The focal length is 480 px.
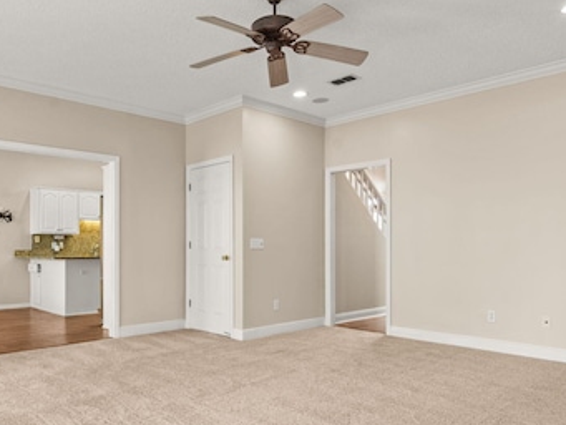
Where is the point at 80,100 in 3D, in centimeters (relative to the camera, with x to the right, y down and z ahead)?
(-233, -128, 528)

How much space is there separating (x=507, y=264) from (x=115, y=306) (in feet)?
14.1

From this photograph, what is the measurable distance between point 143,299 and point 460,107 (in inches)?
169

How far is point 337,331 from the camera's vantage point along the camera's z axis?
617 cm

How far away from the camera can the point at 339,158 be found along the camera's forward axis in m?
6.71

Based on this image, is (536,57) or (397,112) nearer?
(536,57)

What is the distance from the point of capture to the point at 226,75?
193 inches

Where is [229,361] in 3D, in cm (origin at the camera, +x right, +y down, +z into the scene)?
(-53, 143, 446)

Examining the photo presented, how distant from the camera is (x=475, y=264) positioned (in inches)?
216

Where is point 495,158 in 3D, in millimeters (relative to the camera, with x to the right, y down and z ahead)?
(2184, -543, 5461)

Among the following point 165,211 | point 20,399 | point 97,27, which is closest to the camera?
point 20,399

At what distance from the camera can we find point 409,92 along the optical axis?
19.1 feet

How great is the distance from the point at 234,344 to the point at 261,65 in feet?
9.63

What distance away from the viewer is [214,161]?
19.5ft

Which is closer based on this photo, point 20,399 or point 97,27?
point 20,399

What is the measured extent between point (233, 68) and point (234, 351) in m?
2.85

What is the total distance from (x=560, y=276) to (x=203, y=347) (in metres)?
3.58

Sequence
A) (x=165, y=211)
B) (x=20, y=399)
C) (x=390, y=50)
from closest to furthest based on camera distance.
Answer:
(x=20, y=399), (x=390, y=50), (x=165, y=211)

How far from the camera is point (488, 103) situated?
218 inches

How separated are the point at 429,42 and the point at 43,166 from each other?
7004 mm

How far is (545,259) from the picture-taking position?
507cm

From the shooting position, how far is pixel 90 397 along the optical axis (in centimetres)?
324

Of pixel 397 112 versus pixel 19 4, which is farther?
pixel 397 112
